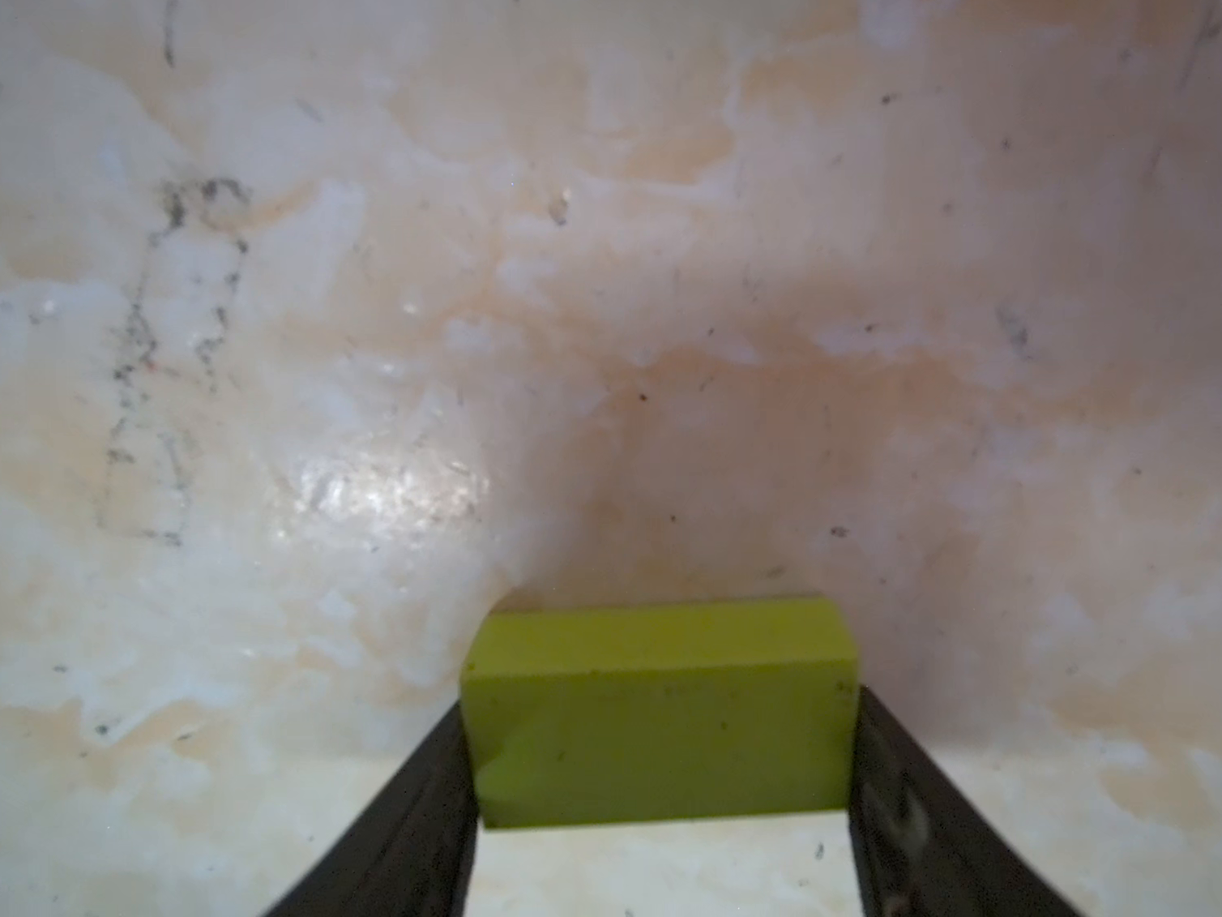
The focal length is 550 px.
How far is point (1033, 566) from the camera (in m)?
0.095
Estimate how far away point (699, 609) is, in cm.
9.3
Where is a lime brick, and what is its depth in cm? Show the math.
Pixel: (642, 712)
Edge pixels: (464, 722), (857, 702)
Apparent size = sqrt((857 - 464)^2 + (722 - 702)^2) = 394 px
Real size: about 6.0 cm
Depth = focal length * real size / apparent size = 550 * 6.0 / 394 = 8.4 cm
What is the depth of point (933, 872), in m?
0.074
